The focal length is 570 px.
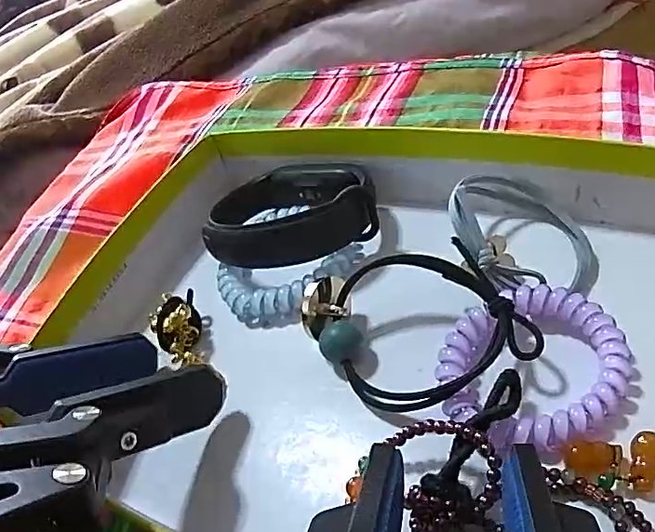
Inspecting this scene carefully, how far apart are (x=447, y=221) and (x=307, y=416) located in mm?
87

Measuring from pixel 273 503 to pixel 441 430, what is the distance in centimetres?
5.2

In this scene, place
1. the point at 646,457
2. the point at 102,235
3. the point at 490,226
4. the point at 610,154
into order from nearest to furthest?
1. the point at 646,457
2. the point at 610,154
3. the point at 490,226
4. the point at 102,235

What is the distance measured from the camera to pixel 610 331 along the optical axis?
14.0 cm

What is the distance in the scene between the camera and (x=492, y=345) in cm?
14.5

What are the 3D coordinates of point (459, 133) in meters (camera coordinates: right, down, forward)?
(0.044, -0.046, 0.191)

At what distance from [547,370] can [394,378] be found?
0.143 feet

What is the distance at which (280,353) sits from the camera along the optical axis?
0.183 metres

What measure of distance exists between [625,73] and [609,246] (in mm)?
115

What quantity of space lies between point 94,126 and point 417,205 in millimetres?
345

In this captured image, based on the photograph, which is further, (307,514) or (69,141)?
(69,141)

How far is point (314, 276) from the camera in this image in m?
0.191

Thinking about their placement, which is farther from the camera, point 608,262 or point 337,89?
point 337,89

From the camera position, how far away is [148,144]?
12.59 inches

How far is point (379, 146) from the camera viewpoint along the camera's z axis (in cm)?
21.0

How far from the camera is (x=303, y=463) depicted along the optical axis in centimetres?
15.2

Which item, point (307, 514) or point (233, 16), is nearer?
point (307, 514)

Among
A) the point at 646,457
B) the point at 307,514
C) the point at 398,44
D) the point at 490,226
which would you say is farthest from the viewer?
the point at 398,44

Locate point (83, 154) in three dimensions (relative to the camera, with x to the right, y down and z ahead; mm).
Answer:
(-173, -78, 370)

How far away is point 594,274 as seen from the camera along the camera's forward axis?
166mm

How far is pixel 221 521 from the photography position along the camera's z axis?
5.78 inches

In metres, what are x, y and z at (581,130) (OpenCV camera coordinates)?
(0.102, -0.058, 0.216)

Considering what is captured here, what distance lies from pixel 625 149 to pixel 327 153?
11.2cm
